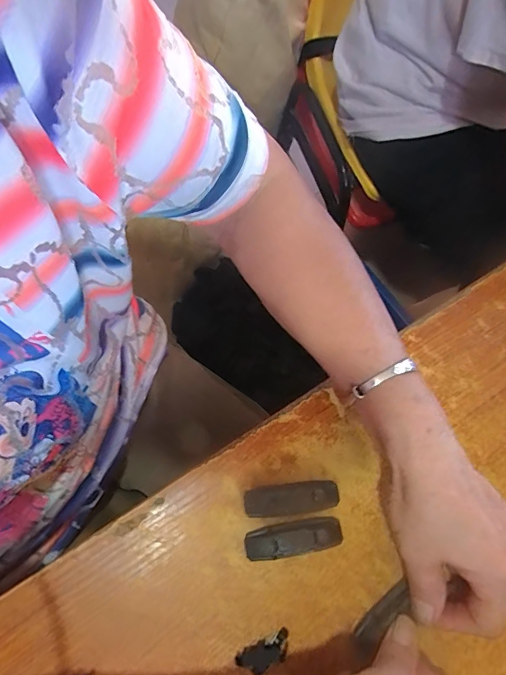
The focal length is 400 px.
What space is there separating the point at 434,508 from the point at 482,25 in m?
0.460

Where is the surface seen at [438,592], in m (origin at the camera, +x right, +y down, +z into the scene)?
(0.121, 0.167, 0.261)

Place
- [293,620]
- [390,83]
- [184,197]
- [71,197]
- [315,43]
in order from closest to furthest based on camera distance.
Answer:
[71,197] < [184,197] < [293,620] < [390,83] < [315,43]

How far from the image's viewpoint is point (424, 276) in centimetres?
72.8

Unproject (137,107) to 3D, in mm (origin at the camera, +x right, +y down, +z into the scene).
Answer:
(-57, -113, 201)

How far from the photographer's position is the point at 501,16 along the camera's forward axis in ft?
1.291

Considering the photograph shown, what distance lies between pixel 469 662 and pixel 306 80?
2.754 ft

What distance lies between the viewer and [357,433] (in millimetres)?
336

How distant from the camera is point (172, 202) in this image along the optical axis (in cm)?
25.7

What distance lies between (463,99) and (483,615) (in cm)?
54.6

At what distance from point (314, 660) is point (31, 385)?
0.272 metres

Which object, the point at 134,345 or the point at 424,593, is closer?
the point at 424,593

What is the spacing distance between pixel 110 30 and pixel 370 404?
0.243 m

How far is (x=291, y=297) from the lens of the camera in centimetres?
28.6

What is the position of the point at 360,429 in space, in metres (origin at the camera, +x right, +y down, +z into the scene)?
(0.090, 0.078, 0.336)

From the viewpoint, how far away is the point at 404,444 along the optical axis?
248 millimetres

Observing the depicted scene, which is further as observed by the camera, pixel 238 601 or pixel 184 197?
pixel 238 601

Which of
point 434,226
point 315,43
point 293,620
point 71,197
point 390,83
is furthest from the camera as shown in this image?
point 315,43

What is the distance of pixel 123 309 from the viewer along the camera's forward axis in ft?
1.105

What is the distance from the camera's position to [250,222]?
0.283 meters

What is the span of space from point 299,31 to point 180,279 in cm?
51.2

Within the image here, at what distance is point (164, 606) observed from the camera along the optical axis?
28.5cm

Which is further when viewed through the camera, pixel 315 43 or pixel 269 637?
pixel 315 43
